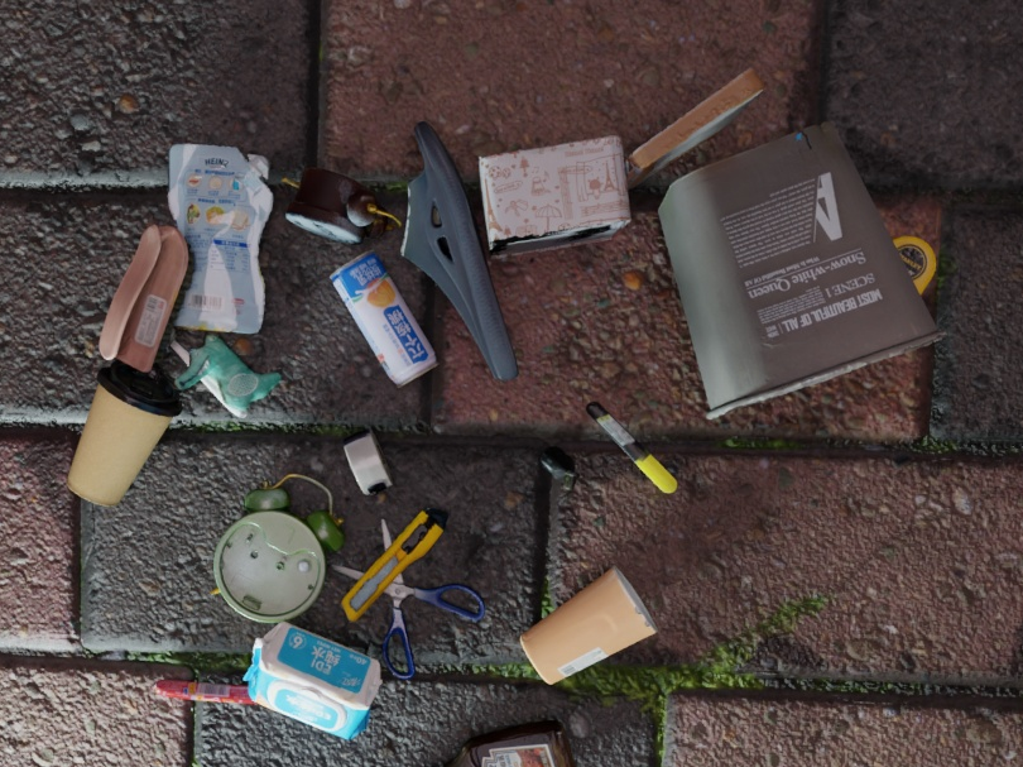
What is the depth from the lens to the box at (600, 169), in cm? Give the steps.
Edge pixels: (480, 183), (763, 90)
Physical size parallel to the image plane ≈ 28.1 cm
Size in pixels = sqrt((763 - 480)^2 + (183 - 90)^2) = 298 px
Focal length ≈ 1160 px
Distance = focal length * physical size / size in pixels = 1160 * 28.1 / 298 = 109.4 cm
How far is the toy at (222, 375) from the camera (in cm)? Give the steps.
Edge pixels: (190, 350), (266, 397)
Physical size parallel to the image plane ≈ 9.3 cm
Size in pixels = sqrt((266 - 190)^2 + (397 - 350)^2) = 89 px
Distance = focal length * physical size / size in pixels = 1160 * 9.3 / 89 = 121.2 cm
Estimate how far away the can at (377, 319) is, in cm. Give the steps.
Edge pixels: (350, 261), (418, 378)
Physical size parallel to the image plane ≈ 13.7 cm
Size in pixels = sqrt((418 - 350)^2 + (378 - 261)^2) = 135 px
Distance = focal length * physical size / size in pixels = 1160 * 13.7 / 135 = 117.7 cm
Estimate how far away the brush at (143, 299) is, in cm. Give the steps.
Edge pixels: (171, 226), (121, 362)
Physical size parallel to the image plane ≈ 14.5 cm
Size in pixels = sqrt((171 - 121)^2 + (362 - 226)^2) = 145 px
Distance = focal length * physical size / size in pixels = 1160 * 14.5 / 145 = 116.0 cm
